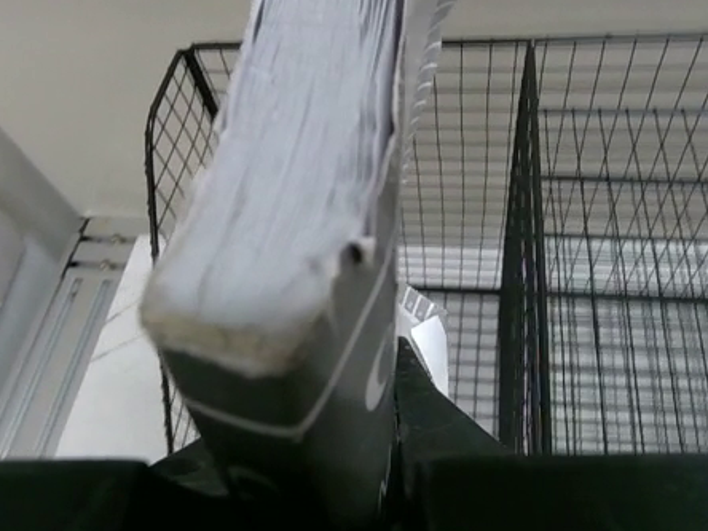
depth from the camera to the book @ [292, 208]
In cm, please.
5.2 cm
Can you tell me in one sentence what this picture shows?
A thick, worn book or similar stack of pages with a dark cover is seen close up, in front of black wire mesh baskets or shelving.
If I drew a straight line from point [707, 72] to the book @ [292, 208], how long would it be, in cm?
38.2 cm
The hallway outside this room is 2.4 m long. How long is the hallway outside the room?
The hallway is 2.4 m long.
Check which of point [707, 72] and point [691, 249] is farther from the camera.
point [691, 249]
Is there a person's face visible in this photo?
No, there isn't.
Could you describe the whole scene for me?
A thick bundle of pale pages with a dark cover stands upright in the foreground, slightly blurred, with dark shapes along the bottom edge. Behind it are black wire mesh panels, with a crumpled white piece of something near the middle. The background is a pale wall, with horizontal slats behind the mesh and a light-coloured panelled surface at the left.
